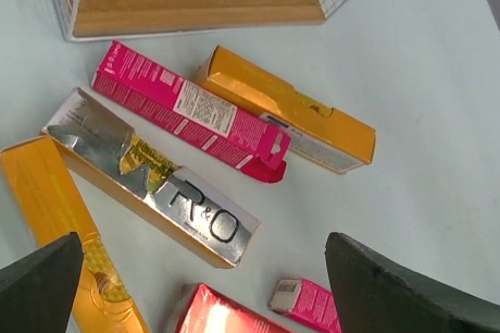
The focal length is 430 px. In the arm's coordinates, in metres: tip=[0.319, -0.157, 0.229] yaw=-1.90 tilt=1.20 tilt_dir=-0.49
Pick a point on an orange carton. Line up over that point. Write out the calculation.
Orange carton: pixel (327, 136)
Spot straight below the gripper: (114, 283)
Gap right in the image: about 0.195 m
Gap up in the image: about 0.143 m
Image right, in the arm's axes = (cos(yaw), sin(yaw)) = (cos(-1.90), sin(-1.90)) = (-0.323, -0.946)
Image up, in the arm's axes = (-sin(yaw), cos(yaw)) = (0.946, -0.323)
Move = gap right * image right + gap up * image up = 0.195 * (-0.323, -0.946) + 0.143 * (0.946, -0.323) = (0.072, -0.231) m
Goal = tip + move = (0.319, -0.157) + (0.072, -0.231) = (0.391, -0.388) m
Distance to move = sqrt(0.072^2 + (-0.231)^2) = 0.242 m
Already lined up (within 0.02 m)? 0.242 >= 0.02, so no
